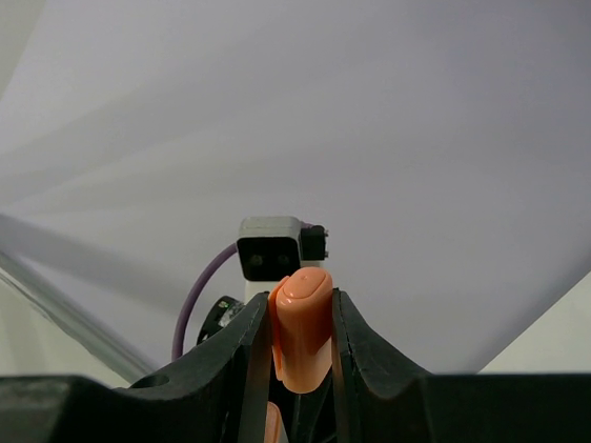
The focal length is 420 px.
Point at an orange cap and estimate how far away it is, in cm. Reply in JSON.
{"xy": [300, 302], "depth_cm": 13.4}
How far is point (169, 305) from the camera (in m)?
0.756
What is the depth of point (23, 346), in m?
0.901
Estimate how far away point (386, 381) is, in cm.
7.3
